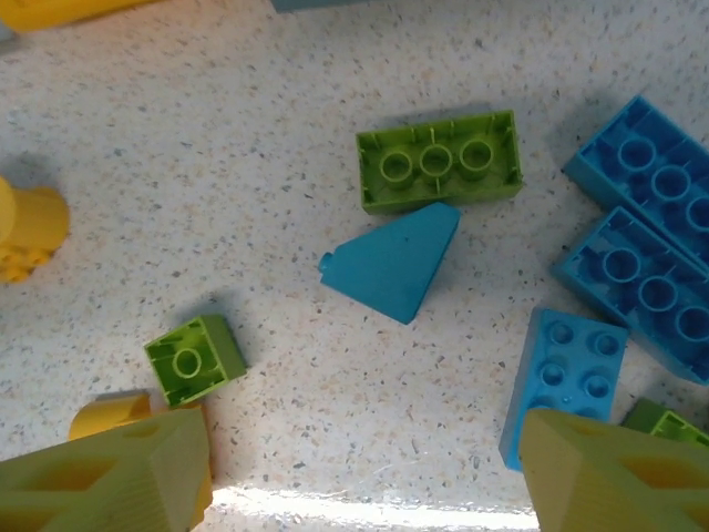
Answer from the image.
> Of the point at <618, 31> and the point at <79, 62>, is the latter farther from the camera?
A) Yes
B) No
A
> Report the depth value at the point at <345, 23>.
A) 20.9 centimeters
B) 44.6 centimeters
A
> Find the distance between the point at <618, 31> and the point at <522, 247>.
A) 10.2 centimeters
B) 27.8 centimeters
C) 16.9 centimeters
A
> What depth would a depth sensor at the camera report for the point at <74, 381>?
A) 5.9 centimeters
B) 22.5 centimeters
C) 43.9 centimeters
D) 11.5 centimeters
B
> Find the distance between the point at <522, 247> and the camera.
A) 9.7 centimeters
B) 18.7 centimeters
B
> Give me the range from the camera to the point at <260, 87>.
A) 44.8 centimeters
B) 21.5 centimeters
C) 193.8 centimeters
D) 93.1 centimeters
B
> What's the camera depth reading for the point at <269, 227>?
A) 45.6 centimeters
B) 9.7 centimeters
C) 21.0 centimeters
C
